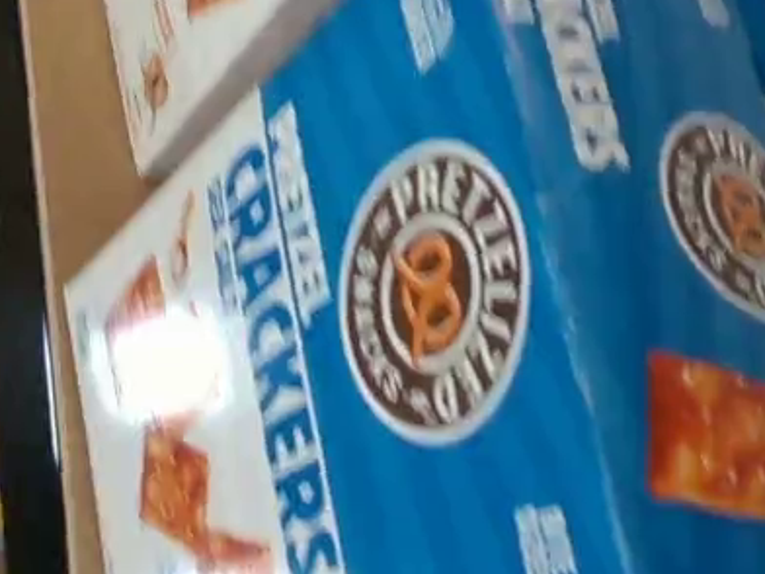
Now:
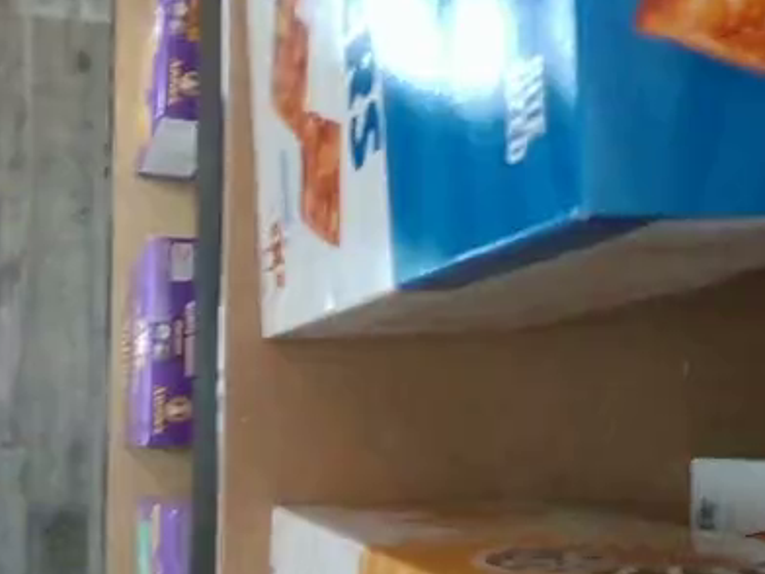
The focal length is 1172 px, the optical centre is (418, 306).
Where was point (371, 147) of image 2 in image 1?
[324, 567]
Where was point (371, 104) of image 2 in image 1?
[320, 529]
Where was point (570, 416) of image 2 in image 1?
out of view
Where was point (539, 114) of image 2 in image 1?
[569, 559]
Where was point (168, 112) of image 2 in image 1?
out of view
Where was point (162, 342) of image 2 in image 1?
out of view
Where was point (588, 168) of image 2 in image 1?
out of view
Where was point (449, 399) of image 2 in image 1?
out of view
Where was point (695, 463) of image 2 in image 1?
out of view
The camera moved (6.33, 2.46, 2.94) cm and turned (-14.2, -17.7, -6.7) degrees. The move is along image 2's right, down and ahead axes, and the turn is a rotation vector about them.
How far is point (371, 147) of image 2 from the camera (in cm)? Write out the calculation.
Same point in image 1: (324, 567)
Lens distortion: small
With the camera's turn undone = (324, 567) rotated by (14.2, 17.7, 6.7) degrees = (677, 282)
Disparity in x = 677 - 371 = 306 px
Pixels from centre = 677 - 418 = 259 px
Depth = (focal length × move right - pixels from centre × move ahead) / disparity = (1172 × 6.33 - 259 × 2.94) / 306 = (7418.76 - 761.46) / 306 = 6657.3 / 306 = 21.8 cm
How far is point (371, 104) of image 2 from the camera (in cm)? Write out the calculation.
Same point in image 1: (320, 529)
Lens distortion: small
With the camera's turn undone = (320, 529) rotated by (14.2, 17.7, 6.7) degrees = (678, 244)
Disparity in x = 678 - 371 = 307 px
Pixels from centre = 678 - 418 = 260 px
Depth = (focal length × move right - pixels from centre × move ahead) / disparity = (1172 × 6.33 - 260 × 2.94) / 307 = (7418.76 - 764.4) / 307 = 6654.36 / 307 = 21.7 cm
